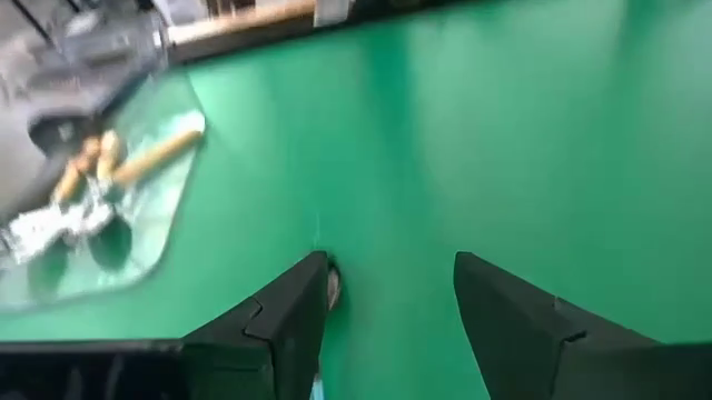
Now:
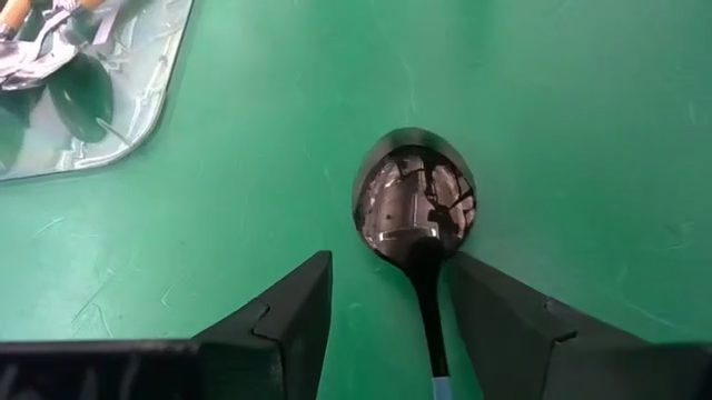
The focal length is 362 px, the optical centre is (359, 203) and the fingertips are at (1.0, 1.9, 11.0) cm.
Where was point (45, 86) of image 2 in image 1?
[84, 238]
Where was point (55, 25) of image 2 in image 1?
[95, 192]
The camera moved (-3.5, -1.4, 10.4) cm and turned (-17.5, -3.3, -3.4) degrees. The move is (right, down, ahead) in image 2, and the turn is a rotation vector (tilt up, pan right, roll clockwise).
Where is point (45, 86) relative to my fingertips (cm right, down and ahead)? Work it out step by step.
Match in image 1: (84, 238)
Lens distortion: small
Corrected for the turn = (84, 238) rotated by (17.5, 3.3, 3.4) degrees = (111, 111)
Parallax in x = 111 - 45 = 66 px
Pixels from centre = 111 - 359 = -248 px
Depth = (focal length * move right - pixels from centre * move ahead) / parallax = (362 * (-3.5) - (-248) * 10.4) / 66 = (-1267 - (-2579.2)) / 66 = 1312.2 / 66 = 19.9 cm
Right of the camera ~ -17.5 cm
Down from the camera ~ -6.5 cm
Offset = (right, down, depth) - fingertips = (-17.5, -6.5, 19.9) - (1.0, 1.9, 11.0) = (-18.5, -8.4, 8.9) cm
Between the fingers? no
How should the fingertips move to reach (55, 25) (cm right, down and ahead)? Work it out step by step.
Match in image 1: (95, 192)
Lens distortion: small
Corrected for the turn = (95, 192) rotated by (17.5, 3.3, 3.4) degrees = (115, 64)
Parallax in x = 115 - 55 = 60 px
Pixels from centre = 115 - 359 = -244 px
Depth = (focal length * move right - pixels from centre * move ahead) / parallax = (362 * (-3.5) - (-244) * 10.4) / 60 = (-1267 - (-2537.6)) / 60 = 1270.6 / 60 = 21.2 cm
Right of the camera ~ -18.1 cm
Down from the camera ~ -10.6 cm
Offset = (right, down, depth) - fingertips = (-18.1, -10.6, 21.2) - (1.0, 1.9, 11.0) = (-19.1, -12.5, 10.2) cm
Between the fingers? no
